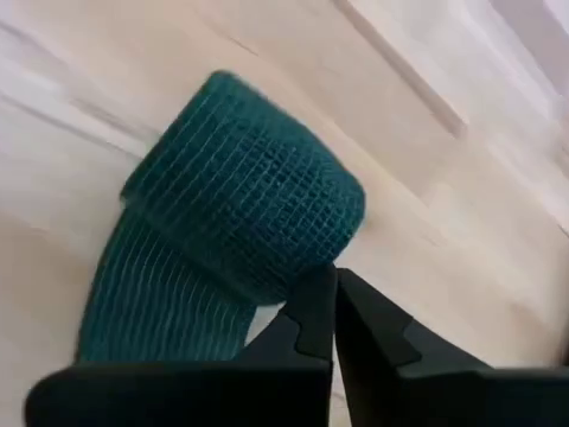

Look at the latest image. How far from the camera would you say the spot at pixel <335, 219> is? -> 10.4 cm.
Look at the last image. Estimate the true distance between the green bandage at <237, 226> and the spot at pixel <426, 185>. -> 10.1 cm.
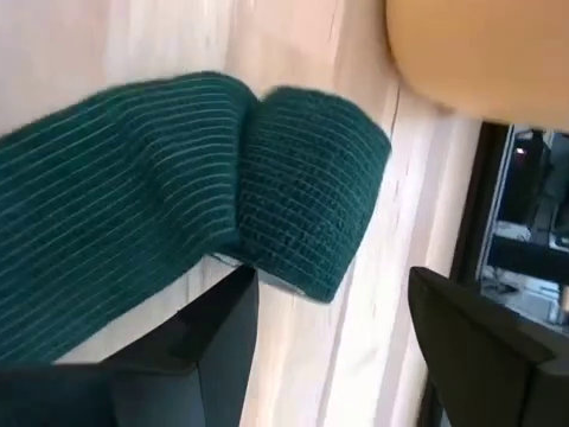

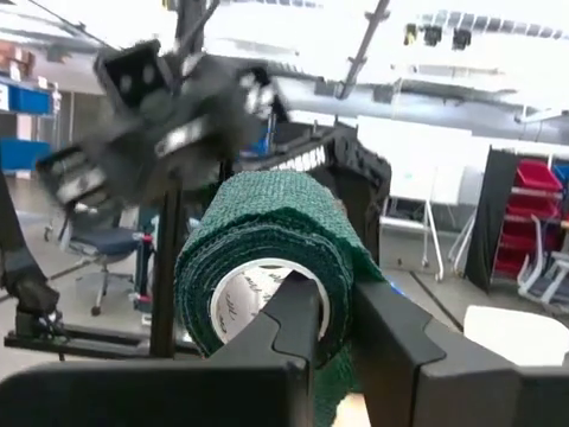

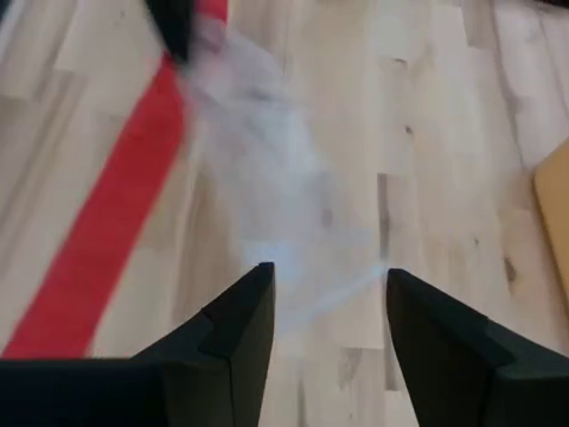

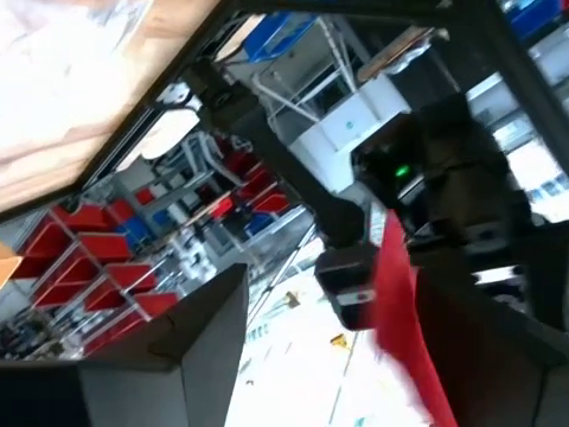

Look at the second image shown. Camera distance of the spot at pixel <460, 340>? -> 7.4 cm.
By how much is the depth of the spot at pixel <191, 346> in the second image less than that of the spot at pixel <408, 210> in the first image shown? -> 10.1 cm.
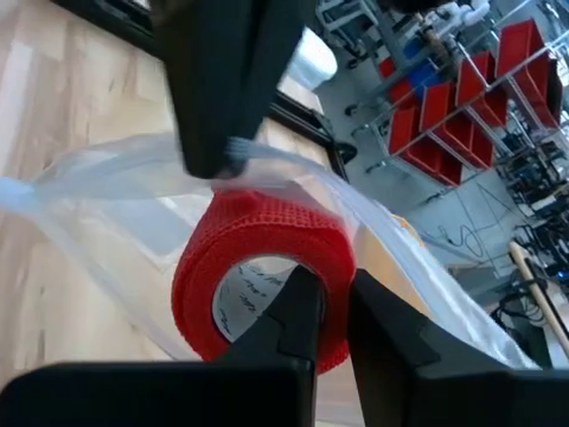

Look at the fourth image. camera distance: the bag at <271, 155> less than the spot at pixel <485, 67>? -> Yes.
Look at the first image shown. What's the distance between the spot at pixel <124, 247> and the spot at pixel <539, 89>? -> 20.9 cm.
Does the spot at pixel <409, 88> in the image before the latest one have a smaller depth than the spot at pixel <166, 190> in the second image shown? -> No.
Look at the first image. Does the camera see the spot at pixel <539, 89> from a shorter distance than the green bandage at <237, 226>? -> No.
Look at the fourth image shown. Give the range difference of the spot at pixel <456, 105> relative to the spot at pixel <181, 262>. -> 12.0 cm.
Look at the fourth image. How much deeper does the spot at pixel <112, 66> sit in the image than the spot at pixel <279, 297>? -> 4.9 cm.
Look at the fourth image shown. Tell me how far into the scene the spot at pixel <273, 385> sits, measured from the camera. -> 28.6 cm.
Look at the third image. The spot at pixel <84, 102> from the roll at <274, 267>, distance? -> 542.6 cm.
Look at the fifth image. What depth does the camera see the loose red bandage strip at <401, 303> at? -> 10.7 cm.
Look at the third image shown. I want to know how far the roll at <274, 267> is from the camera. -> 9.7 cm.
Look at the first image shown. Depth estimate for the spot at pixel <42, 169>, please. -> 11.7 cm.
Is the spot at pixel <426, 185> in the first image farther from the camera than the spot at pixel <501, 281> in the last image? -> No.
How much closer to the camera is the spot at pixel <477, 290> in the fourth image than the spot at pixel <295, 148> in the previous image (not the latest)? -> 479.3 cm.
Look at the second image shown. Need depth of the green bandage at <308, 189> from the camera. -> 11.4 cm.
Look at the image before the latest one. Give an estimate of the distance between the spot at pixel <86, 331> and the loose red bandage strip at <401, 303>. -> 388.1 cm.
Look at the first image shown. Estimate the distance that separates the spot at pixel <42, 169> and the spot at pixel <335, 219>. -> 8.9 cm.
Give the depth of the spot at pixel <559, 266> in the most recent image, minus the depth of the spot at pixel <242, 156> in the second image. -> 275.0 cm.
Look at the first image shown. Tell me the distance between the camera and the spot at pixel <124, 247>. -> 11.6 cm.
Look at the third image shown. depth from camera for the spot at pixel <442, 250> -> 479.9 cm.
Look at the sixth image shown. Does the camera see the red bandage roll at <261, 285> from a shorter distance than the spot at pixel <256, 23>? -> No.
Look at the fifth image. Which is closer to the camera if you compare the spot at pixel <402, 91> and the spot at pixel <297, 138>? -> The spot at pixel <402, 91>.
